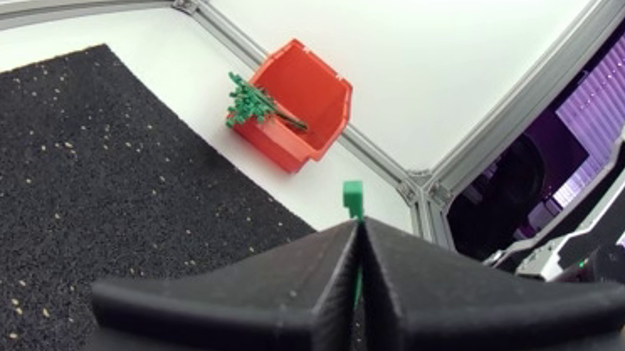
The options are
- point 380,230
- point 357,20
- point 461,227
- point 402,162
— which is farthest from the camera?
point 461,227

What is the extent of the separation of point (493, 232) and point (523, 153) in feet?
0.847

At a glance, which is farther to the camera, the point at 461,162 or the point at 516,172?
the point at 516,172

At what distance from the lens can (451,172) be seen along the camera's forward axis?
2.669ft

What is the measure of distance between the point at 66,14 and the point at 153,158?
0.918ft

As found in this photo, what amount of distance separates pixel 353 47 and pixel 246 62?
0.761 ft

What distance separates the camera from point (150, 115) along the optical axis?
0.424 meters

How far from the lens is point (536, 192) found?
2.963 ft

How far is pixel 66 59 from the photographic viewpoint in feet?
1.204

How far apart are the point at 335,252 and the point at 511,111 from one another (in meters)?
0.792

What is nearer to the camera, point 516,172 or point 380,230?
point 380,230

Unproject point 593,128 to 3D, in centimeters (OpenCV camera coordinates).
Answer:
(214.9, -30.1, 233.2)

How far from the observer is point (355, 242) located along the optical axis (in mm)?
93

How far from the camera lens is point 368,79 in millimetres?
793

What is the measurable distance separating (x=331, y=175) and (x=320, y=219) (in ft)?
0.493

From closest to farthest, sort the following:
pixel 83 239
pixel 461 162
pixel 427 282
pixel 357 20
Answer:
pixel 427 282, pixel 83 239, pixel 357 20, pixel 461 162

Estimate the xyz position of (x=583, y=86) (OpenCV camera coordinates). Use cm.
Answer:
(196.4, -60.0, 220.2)

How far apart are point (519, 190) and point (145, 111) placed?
96.6cm

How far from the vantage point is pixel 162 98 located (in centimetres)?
48.2

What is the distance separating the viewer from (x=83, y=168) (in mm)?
302

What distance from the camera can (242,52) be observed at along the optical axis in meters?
0.775

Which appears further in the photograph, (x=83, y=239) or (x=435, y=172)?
(x=435, y=172)

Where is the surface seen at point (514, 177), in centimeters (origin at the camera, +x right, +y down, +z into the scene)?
(60.7, 1.8, 103.7)
